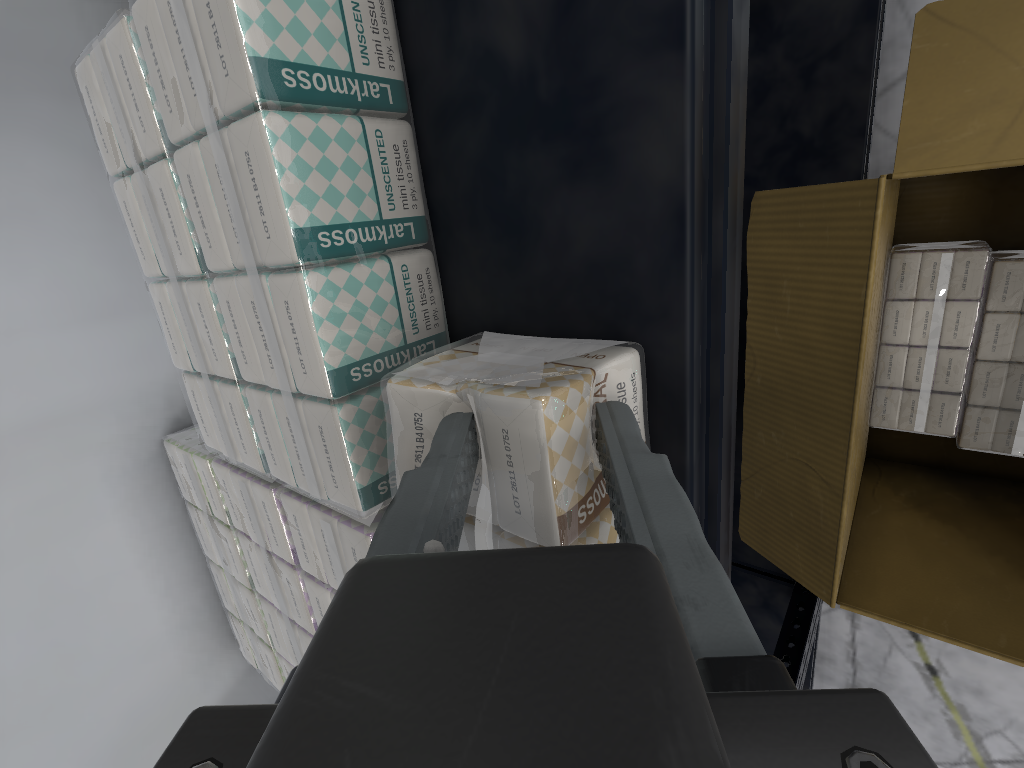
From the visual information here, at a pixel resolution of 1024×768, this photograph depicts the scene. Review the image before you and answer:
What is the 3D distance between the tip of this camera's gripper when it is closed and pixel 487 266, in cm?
7.9

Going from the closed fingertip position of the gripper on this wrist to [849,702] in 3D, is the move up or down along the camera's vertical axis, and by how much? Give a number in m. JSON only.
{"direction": "down", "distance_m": 0.019}

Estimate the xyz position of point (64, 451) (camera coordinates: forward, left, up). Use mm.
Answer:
(326, 294, -44)

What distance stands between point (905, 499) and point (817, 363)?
33.8cm

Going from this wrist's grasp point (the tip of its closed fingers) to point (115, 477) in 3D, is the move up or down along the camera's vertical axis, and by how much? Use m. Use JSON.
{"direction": "down", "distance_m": 0.051}

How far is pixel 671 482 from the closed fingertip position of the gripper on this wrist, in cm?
6.1

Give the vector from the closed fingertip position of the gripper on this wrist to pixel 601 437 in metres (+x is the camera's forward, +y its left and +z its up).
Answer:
(-0.021, -0.018, 0.000)

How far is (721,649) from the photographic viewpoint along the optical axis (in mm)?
72

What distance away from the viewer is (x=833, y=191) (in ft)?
1.31

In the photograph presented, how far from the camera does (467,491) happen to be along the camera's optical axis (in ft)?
0.46

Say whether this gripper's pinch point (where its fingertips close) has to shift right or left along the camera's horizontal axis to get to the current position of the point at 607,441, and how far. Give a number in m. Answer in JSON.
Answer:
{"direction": "right", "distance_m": 0.018}

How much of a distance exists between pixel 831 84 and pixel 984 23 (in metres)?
0.25

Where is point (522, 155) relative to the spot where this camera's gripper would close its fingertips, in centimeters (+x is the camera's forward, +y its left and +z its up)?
(1.4, 0.4, 9.9)

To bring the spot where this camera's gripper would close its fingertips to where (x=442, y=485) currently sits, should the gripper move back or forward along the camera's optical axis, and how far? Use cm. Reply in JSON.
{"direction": "back", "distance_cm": 4.4}

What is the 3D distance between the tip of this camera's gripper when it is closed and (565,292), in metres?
0.06

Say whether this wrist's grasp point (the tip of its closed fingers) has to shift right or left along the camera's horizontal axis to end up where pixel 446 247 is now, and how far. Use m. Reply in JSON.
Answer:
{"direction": "left", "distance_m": 0.037}

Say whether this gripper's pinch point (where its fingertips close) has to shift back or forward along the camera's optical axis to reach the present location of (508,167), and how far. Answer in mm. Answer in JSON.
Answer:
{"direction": "forward", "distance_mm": 19}

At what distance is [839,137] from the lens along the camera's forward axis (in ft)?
1.90

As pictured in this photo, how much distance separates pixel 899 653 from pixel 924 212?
2.271 ft

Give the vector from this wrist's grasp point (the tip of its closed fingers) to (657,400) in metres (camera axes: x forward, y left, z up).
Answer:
(0.013, -0.045, 0.009)
